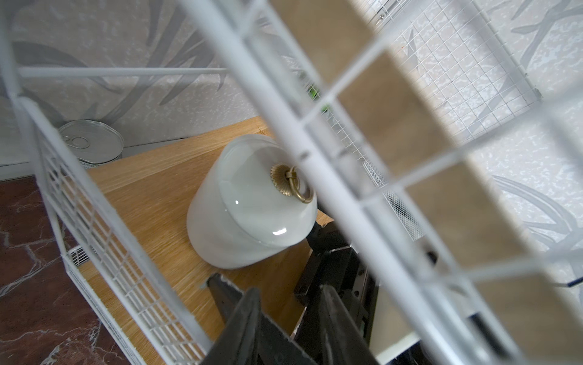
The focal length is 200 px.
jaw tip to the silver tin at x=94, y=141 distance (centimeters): 38
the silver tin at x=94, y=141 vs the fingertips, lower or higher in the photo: higher
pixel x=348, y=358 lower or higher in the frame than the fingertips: lower
